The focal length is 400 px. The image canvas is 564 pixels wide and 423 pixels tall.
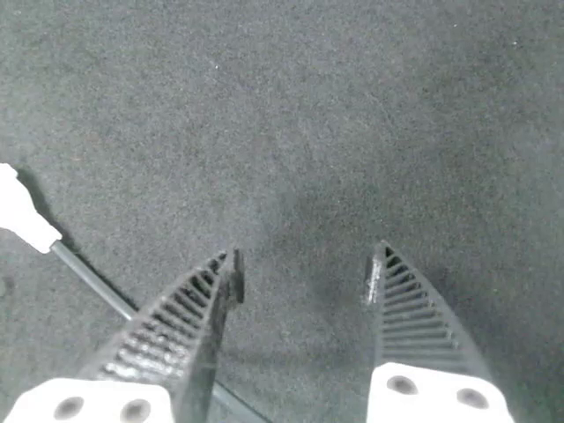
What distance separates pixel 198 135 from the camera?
169 mm

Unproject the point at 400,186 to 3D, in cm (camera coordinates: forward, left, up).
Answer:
(15.9, -4.9, 0.8)

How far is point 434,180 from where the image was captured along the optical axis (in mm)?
158

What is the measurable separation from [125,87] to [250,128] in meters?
0.058

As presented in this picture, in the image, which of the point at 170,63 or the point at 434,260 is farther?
the point at 170,63

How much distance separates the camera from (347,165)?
16.2cm

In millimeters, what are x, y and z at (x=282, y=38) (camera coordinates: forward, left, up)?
(173, -2, 72)

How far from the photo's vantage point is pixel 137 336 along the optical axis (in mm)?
88

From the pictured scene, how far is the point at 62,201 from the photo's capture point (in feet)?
0.550

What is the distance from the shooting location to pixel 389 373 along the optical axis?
7.8cm

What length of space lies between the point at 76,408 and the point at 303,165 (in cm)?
11.5

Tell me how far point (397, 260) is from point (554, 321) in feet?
0.251

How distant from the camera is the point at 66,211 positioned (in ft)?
0.547

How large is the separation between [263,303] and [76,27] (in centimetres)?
14.8

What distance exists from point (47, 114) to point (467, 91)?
0.178m

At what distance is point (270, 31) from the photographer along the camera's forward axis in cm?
17.4

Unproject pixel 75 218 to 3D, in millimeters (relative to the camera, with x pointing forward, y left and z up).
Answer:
(166, 83, -5)

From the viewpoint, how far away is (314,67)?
17.0cm

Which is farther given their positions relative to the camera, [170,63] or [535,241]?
[170,63]

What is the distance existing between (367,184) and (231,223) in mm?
57

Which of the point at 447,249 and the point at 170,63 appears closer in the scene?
the point at 447,249
